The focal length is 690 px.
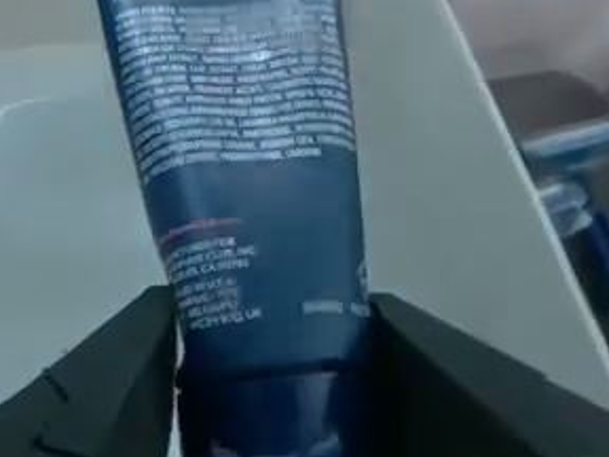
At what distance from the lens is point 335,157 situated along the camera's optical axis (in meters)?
0.096

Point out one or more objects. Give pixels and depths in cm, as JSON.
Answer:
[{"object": "dark-blue tube", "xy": [225, 130], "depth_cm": 9.2}]

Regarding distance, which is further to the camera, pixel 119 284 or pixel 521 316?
pixel 119 284

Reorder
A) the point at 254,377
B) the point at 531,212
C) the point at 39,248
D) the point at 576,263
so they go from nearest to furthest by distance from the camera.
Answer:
1. the point at 254,377
2. the point at 531,212
3. the point at 39,248
4. the point at 576,263

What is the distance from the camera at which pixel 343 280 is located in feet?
0.301

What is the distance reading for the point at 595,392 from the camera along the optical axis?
0.148 meters

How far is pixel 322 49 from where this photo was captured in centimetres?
9.9

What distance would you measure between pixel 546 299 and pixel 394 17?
0.081 meters

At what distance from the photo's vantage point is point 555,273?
0.501 ft

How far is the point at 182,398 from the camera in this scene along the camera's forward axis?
0.089 meters

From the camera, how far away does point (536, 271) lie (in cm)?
15.7

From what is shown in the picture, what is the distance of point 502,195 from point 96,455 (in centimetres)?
12.4

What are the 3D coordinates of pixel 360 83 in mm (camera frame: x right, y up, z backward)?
(16, 42, -200)

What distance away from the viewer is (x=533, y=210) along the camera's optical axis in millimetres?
156

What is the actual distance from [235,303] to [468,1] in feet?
0.580

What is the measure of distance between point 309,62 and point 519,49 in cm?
20.3

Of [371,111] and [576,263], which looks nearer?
[371,111]

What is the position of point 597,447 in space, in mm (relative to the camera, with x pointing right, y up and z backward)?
(25, -19, -65)
